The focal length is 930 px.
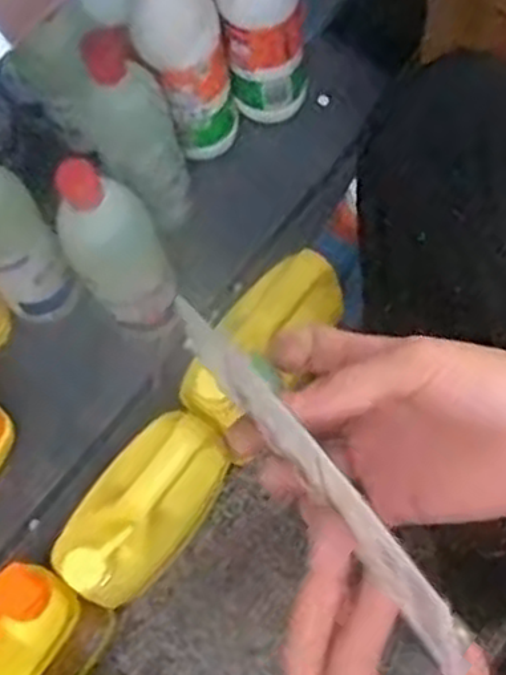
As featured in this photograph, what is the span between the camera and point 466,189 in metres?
0.805

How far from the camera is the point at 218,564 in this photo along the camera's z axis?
839 mm

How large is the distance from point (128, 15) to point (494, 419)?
0.477 metres

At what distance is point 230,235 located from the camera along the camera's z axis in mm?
859

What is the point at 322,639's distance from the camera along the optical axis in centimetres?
32.2

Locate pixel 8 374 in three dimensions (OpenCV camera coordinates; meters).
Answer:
(-0.200, 0.031, 0.791)

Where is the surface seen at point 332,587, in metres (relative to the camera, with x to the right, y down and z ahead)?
(0.028, 0.089, 0.326)

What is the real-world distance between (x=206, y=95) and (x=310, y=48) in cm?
13.2

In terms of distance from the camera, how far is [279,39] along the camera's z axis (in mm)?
760

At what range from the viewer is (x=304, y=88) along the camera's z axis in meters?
0.843

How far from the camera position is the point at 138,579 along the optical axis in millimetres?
658

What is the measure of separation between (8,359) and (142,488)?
203mm

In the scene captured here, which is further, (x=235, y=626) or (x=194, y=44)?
(x=235, y=626)

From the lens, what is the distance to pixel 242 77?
0.805 m

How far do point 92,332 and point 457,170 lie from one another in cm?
34.3

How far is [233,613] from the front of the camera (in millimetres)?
826

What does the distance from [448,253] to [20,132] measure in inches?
15.00

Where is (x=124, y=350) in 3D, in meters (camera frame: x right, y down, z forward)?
(-0.110, 0.012, 0.819)

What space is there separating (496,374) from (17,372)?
0.523m
